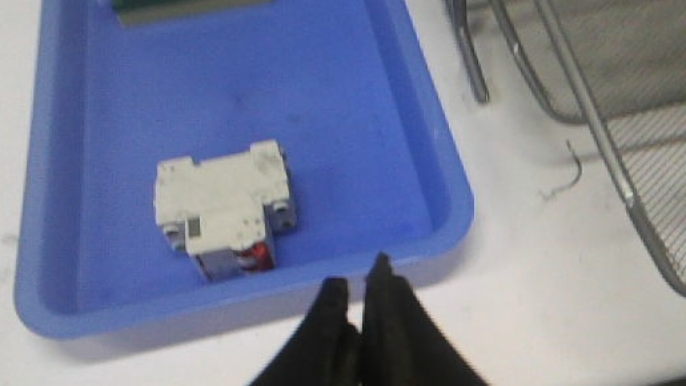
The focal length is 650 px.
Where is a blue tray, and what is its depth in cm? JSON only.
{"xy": [317, 71], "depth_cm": 47.3}
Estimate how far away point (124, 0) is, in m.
0.493
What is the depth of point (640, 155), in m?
0.417
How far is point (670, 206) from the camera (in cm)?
39.4
